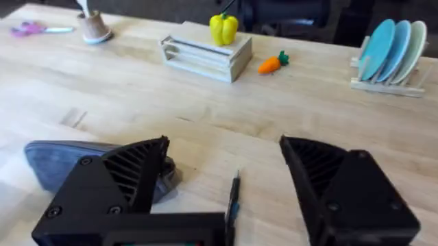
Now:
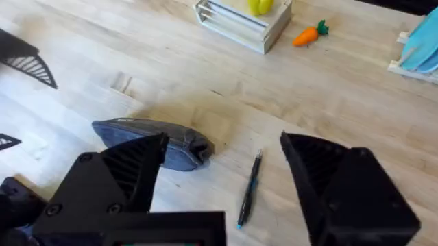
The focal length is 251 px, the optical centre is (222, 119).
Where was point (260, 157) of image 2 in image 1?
[238, 177]
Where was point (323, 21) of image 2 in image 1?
[283, 51]
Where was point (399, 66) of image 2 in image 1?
[360, 80]
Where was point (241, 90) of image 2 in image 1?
[210, 115]
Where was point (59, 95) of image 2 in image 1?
out of view
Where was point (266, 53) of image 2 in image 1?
[233, 82]
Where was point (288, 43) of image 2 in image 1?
[253, 73]
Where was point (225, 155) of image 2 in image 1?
[196, 182]
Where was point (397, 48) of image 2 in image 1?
[353, 70]
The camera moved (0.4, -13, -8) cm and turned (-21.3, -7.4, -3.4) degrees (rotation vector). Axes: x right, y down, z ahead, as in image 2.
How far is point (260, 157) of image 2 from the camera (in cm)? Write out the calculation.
In image 1: (238, 177)
Lens distortion: small
With the camera's turn undone = (238, 177) rotated by (21.3, 7.4, 3.4) degrees = (270, 84)
Parallax in y = 84 - 157 = -73 px
Pixels from centre = 84 - 119 = -35 px
Depth = (focal length × move down - pixels from centre × move ahead) / parallax = (251 × (-13) - (-35) × (-8)) / (-73) = (-3263 - 280) / (-73) = -3543 / (-73) = 48.5 cm
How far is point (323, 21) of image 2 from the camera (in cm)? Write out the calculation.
In image 1: (283, 51)
Lens distortion: small
With the camera's turn undone = (283, 51) rotated by (21.3, 7.4, 3.4) degrees = (344, -67)
Parallax in y = -67 - 21 = -88 px
Pixels from centre = -67 - 119 = -186 px
Depth = (focal length × move down - pixels from centre × move ahead) / parallax = (251 × (-13) - (-186) × (-8)) / (-88) = (-3263 - 1488) / (-88) = -4751 / (-88) = 54.0 cm
